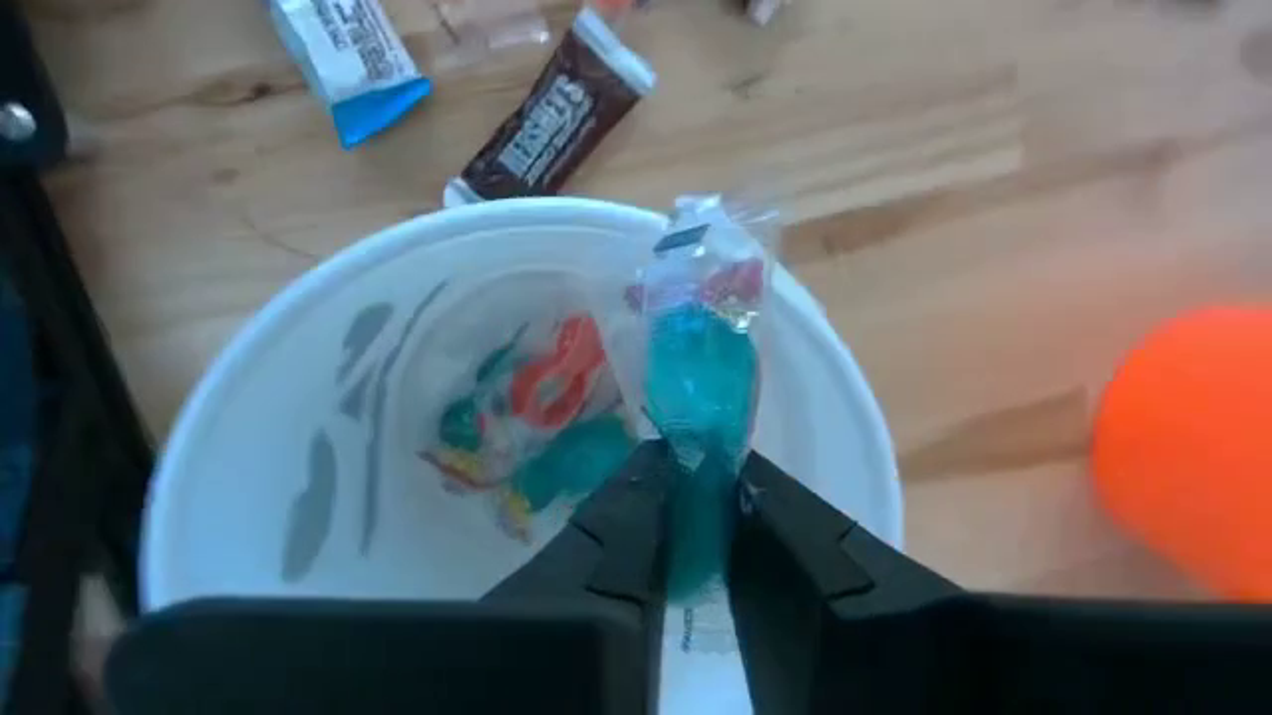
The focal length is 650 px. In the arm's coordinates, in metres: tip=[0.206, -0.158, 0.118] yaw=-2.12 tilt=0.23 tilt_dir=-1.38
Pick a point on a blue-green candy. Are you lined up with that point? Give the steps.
Blue-green candy: at (700, 388)
Going straight down, the gripper lands at: (613, 356)
Error right in the picture ≈ -0.003 m
Error up in the picture ≈ 0.018 m (measured parallel to the ground, though from here the point appears below the landing spot)
Picture right, in the arm's axes = (cos(yaw), sin(yaw)) = (cos(-2.12), sin(-2.12)) = (-0.522, -0.853)
Picture up, in the arm's axes = (-sin(yaw), cos(yaw)) = (0.853, -0.522)
Move = error right × picture right + error up × picture up = -0.003 × (-0.522, -0.853) + 0.018 × (0.853, -0.522) = (0.017, -0.007) m
Target = tip + move = (0.206, -0.158) + (0.017, -0.007) = (0.223, -0.165) m
Length of the move = √(0.017² + (-0.007)²) = 0.018 m
Lined up (within 0.02 m)? 0.018 < 0.02, so yes
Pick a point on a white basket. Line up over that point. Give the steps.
White basket: at (241, 426)
Going straight down, the gripper lands at: (613, 356)
Error right in the picture ≈ -0.088 m
Error up in the picture ≈ 0.002 m
Picture right, in the arm's axes = (cos(yaw), sin(yaw)) = (cos(-2.12), sin(-2.12)) = (-0.522, -0.853)
Picture up, in the arm's axes = (-sin(yaw), cos(yaw)) = (0.853, -0.522)
Move = error right × picture right + error up × picture up = -0.088 × (-0.522, -0.853) + 0.002 × (0.853, -0.522) = (0.048, 0.074) m
Target = tip + move = (0.206, -0.158) + (0.048, 0.074) = (0.254, -0.084) m
Length of the move = √(0.048² + 0.074²) = 0.088 m
Already lined up (within 0.02 m)? 0.088 ≥ 0.02, so no
